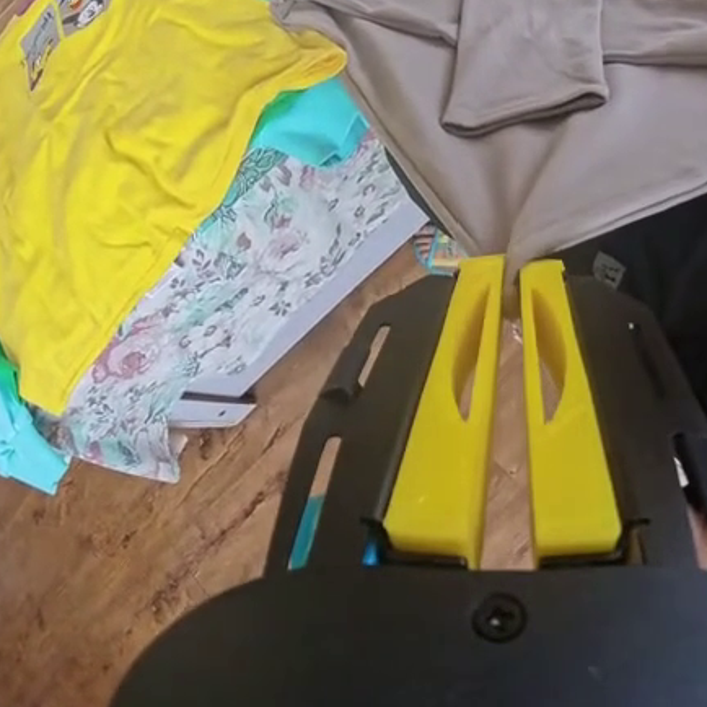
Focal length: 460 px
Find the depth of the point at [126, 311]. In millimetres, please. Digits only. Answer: 497
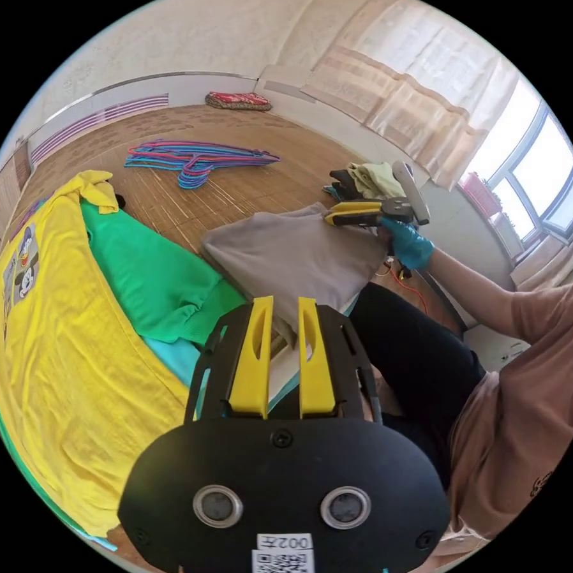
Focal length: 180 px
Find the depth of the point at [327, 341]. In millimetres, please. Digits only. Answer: 85
